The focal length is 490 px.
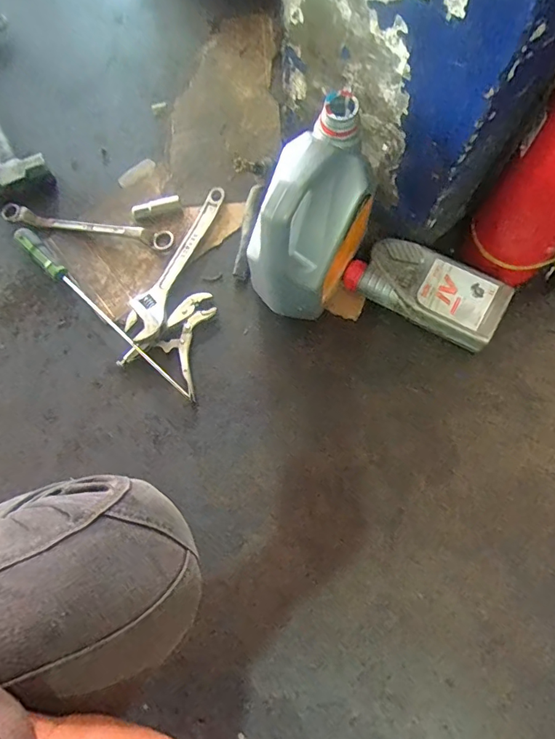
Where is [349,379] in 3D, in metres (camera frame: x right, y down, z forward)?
(0.109, 0.015, 0.740)

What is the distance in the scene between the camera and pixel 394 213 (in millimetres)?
741

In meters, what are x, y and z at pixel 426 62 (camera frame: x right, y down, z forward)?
(0.151, -0.311, 0.493)

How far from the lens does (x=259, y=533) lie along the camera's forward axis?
69.7 cm

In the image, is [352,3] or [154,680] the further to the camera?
[154,680]

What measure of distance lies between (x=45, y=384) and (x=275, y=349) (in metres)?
0.37

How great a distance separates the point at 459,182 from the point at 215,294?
15.39 inches

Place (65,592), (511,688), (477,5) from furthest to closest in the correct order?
(511,688) > (477,5) > (65,592)

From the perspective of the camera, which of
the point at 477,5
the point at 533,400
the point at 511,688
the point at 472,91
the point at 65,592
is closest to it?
the point at 65,592

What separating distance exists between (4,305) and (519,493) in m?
0.85

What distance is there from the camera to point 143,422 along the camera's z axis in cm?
73.7

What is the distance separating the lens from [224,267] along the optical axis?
0.80 metres

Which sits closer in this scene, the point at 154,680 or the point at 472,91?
the point at 472,91

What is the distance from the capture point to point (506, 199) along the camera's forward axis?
2.031 ft

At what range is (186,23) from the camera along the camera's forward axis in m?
0.88

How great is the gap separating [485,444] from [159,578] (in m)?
0.55

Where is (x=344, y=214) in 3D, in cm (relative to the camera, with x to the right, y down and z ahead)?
(8.1, -18.8, 59.0)

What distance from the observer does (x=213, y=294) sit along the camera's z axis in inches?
31.02

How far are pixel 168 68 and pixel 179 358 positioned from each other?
0.52 metres

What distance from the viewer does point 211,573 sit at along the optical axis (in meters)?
0.69

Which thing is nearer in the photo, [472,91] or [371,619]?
[472,91]

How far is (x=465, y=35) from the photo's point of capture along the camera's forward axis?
1.440ft
